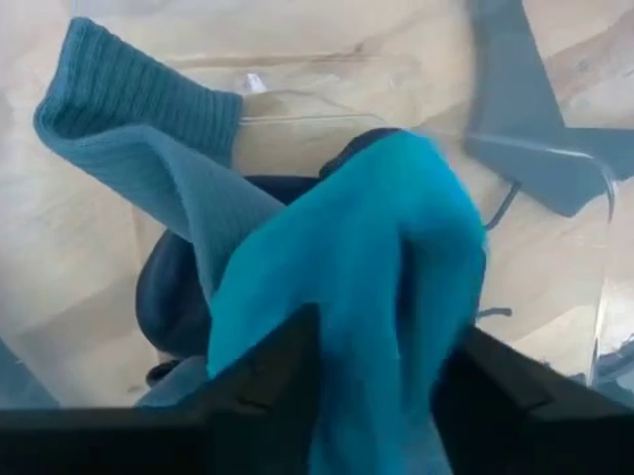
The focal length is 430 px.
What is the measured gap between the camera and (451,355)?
0.081 meters

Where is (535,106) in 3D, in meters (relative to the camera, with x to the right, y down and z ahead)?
(0.109, -0.065, 0.210)

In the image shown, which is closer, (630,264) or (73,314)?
(73,314)

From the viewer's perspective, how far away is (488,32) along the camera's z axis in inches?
7.84

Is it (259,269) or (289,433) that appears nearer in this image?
(289,433)

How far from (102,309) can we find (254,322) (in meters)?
0.139

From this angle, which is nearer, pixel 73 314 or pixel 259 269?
pixel 259 269

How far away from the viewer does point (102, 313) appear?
20.9 centimetres

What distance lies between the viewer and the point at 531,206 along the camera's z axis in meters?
0.223

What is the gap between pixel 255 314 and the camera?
102mm

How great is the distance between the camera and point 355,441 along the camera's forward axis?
88 millimetres

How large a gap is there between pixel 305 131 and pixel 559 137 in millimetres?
130

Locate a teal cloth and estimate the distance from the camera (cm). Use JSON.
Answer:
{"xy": [349, 251], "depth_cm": 9.1}

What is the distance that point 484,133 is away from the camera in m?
0.210

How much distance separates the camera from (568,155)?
0.217 meters

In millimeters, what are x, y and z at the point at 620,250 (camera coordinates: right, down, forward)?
(173, 7, 238)

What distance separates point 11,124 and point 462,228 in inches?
7.71

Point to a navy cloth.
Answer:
[168,285]

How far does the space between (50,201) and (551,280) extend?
0.260 metres
